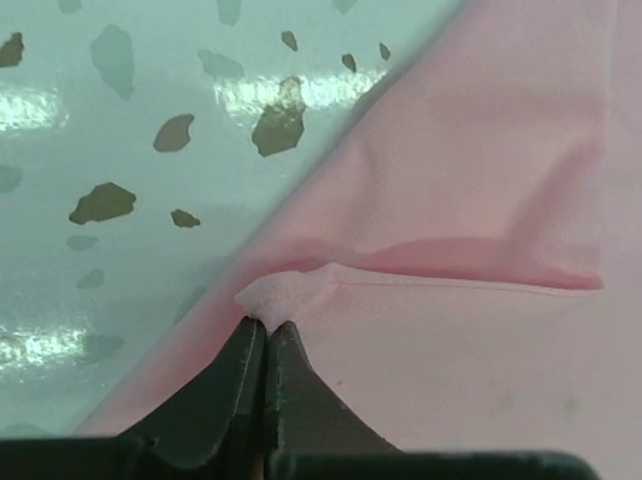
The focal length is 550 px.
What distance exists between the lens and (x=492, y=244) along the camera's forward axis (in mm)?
191

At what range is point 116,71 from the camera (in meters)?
0.153

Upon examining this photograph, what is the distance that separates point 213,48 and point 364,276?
8.4cm

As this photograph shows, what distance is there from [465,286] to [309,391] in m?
0.112

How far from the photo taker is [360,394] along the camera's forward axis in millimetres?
192

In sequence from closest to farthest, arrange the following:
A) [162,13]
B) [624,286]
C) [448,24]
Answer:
[162,13] < [448,24] < [624,286]

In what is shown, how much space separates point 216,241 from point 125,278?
0.096 ft

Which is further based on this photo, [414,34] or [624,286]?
[624,286]

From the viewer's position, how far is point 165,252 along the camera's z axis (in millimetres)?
166

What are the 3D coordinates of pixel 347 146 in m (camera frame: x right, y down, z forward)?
(0.008, -0.029, 0.173)

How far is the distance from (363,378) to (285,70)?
0.105 m

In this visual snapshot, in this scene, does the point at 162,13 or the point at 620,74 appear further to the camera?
the point at 620,74

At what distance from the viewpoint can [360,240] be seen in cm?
17.9

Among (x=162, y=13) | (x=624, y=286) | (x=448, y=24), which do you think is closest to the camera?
(x=162, y=13)

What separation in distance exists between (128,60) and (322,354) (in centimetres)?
10.9

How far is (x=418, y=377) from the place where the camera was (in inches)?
7.74

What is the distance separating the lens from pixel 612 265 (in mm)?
209

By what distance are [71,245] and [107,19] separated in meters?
0.065

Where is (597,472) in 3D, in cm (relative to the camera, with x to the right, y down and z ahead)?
(11.2, 9.5, 22.7)

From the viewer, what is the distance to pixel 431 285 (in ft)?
0.618

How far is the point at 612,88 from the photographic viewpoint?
194 millimetres

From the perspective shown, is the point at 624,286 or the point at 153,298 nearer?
the point at 153,298

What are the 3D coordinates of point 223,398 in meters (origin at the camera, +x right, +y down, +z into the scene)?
(-0.016, 0.026, 0.089)
